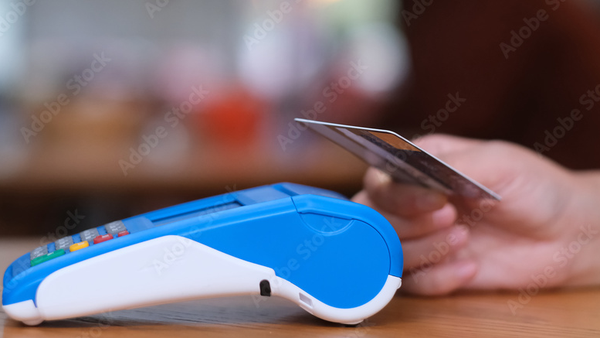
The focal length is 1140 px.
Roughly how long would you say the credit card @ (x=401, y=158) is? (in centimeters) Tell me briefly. The longest visible dimension of the credit card @ (x=401, y=158) is 9 centimeters.
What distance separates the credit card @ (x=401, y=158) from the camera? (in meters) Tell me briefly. Measured from the camera, the credit card @ (x=401, y=158) is 0.45 meters away.
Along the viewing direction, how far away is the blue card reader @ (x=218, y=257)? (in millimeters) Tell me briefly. Seen from the camera, the blue card reader @ (x=218, y=257) lies at a depth of 442 millimeters.
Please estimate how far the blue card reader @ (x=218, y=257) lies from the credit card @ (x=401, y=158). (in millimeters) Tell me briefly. As the crow flies, the blue card reader @ (x=218, y=257) to the credit card @ (x=401, y=158) is 83 millimeters.
